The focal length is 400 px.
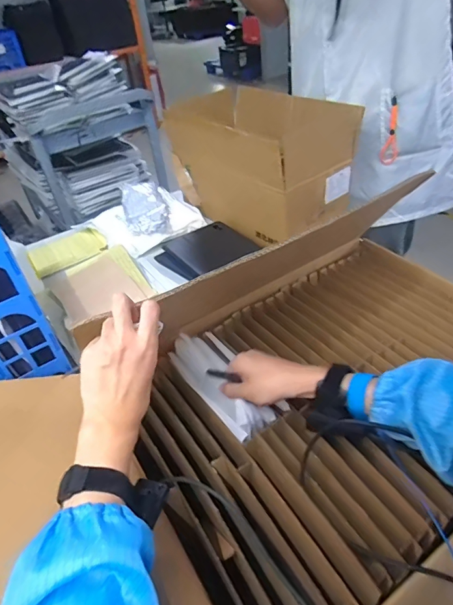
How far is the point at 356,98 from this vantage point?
0.94 m

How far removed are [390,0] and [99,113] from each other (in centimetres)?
108.6

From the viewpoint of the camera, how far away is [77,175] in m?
1.61

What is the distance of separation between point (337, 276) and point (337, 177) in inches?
9.81

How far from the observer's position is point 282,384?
48.3 centimetres

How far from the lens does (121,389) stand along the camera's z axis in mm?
378

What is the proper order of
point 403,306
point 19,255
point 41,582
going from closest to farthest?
point 41,582 → point 403,306 → point 19,255

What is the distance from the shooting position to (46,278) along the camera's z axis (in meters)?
0.91

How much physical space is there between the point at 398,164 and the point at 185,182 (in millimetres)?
531

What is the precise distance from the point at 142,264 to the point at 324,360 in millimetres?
487

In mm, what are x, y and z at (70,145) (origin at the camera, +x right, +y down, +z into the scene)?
(-593, -598, 1503)

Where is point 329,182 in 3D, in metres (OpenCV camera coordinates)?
(0.220, -0.256, 0.841)

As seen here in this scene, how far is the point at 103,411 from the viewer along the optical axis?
0.38 metres

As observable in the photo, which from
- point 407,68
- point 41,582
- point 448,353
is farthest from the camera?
point 407,68

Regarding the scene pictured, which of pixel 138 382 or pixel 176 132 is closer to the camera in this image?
pixel 138 382

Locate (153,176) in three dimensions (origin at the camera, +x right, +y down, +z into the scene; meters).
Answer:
(-0.360, -0.624, 1.960)

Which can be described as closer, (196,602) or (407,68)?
(196,602)

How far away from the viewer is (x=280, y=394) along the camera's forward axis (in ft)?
1.59

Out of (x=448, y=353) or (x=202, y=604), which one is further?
(x=448, y=353)

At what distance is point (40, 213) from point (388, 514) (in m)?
2.33

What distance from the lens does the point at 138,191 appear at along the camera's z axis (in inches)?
40.67

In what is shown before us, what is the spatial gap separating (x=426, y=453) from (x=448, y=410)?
0.157 ft

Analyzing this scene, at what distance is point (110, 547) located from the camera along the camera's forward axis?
0.871 ft
